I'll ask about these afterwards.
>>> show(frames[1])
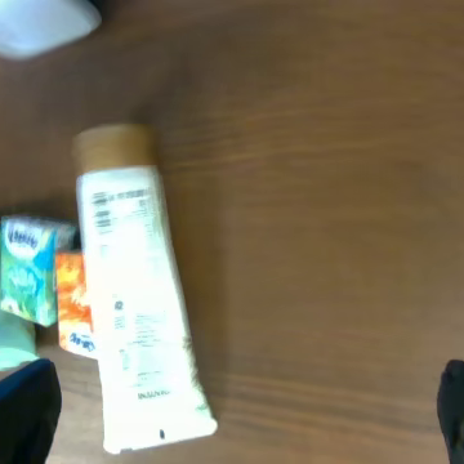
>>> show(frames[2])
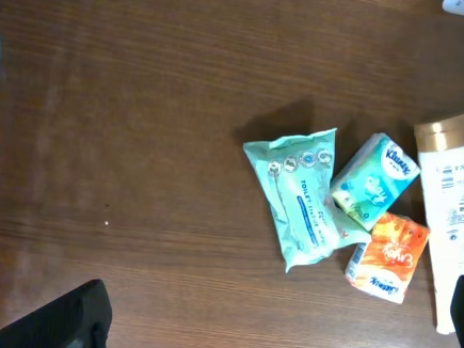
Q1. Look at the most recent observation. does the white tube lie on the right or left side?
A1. right

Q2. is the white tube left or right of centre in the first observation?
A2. left

